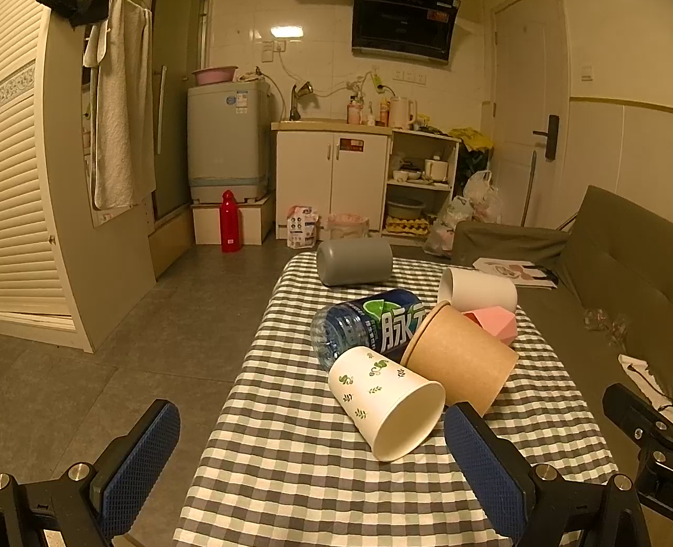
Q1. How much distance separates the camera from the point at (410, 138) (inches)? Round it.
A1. around 83 in

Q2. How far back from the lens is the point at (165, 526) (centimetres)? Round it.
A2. around 48 cm

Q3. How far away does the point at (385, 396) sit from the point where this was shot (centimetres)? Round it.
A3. around 21 cm

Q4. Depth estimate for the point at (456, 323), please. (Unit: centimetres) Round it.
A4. around 26 cm

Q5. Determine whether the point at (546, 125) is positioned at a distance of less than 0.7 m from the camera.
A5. no

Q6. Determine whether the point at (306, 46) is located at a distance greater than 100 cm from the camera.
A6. yes

